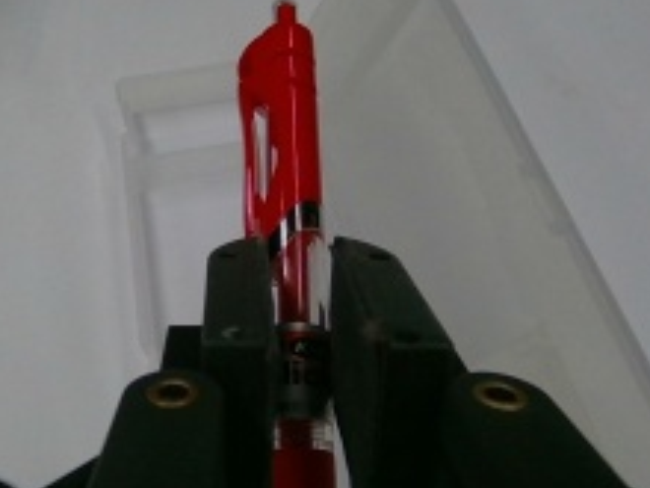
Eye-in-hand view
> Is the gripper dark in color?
Yes, the gripper's jaws are dark.
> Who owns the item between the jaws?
Can't tell from the photo.
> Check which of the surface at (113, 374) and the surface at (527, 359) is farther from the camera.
The surface at (113, 374)
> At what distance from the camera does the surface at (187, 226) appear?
23.9 cm
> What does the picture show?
A dark two-jawed gripper is around a red pen, above a translucent plastic tray on a pale surface.
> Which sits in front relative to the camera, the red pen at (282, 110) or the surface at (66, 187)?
The red pen at (282, 110)
